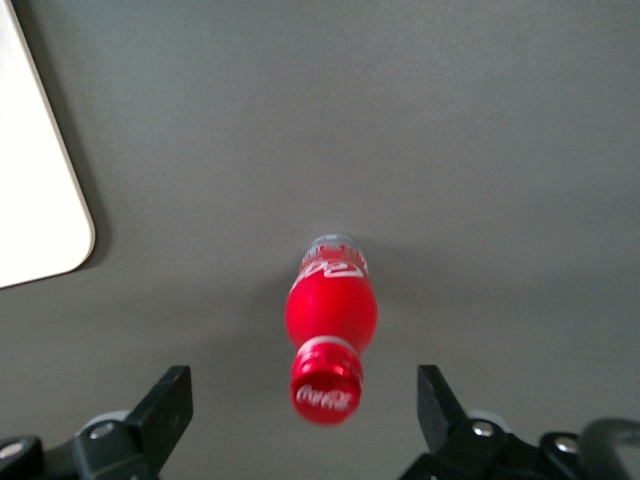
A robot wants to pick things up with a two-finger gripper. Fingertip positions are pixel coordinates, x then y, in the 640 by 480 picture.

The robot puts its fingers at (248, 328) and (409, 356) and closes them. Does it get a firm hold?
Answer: Yes

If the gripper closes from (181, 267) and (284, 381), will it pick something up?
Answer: No

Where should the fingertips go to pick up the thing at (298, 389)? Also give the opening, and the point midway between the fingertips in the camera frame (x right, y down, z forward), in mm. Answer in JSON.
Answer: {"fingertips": [[272, 355], [381, 357]], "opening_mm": 50, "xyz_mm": [1, 53, 178]}

